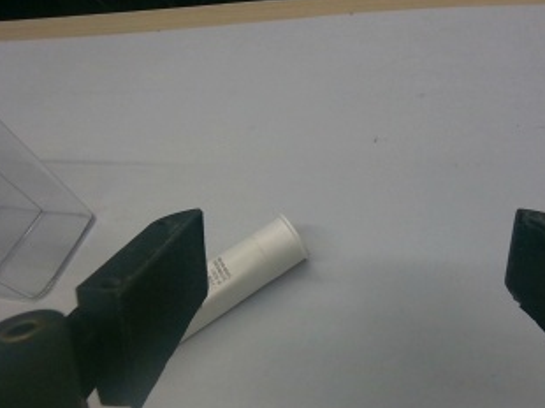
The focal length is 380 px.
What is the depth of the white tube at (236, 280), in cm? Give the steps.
Real size: about 2.3 cm
Opposite edges: (220, 255), (247, 296)
Size in pixels = sqrt((247 - 220)^2 + (296 - 255)^2) = 49 px
Depth = focal length * real size / size in pixels = 380 * 2.3 / 49 = 17.8 cm
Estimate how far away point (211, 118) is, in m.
0.28
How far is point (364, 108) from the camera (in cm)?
26.1
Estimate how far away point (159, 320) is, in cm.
7.4
